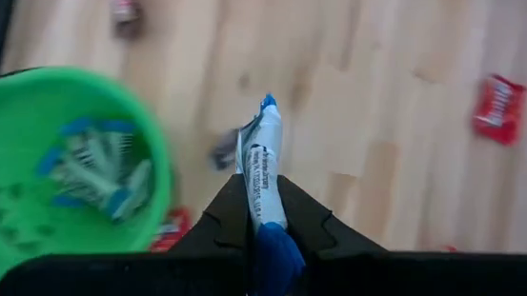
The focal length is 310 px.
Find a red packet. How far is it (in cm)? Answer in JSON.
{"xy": [497, 116], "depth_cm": 38.9}
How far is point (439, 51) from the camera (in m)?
0.399
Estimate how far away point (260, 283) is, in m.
0.072
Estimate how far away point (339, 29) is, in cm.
38.8
